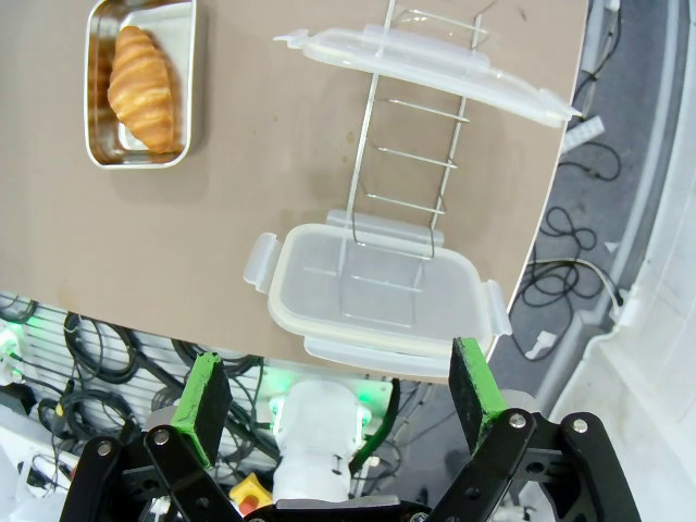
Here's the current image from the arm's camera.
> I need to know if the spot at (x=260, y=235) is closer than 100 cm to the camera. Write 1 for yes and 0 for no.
1
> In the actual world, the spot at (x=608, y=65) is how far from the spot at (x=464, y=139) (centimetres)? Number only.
135.8
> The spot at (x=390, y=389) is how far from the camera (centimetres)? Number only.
69.3
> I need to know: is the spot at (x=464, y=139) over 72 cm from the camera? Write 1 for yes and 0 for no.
0
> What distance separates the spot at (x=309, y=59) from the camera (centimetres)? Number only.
35.5
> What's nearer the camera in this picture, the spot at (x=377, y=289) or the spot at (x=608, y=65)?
spot at (x=377, y=289)
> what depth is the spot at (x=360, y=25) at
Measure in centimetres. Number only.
34.2
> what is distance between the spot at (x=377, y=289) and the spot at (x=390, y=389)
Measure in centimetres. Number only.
39.3
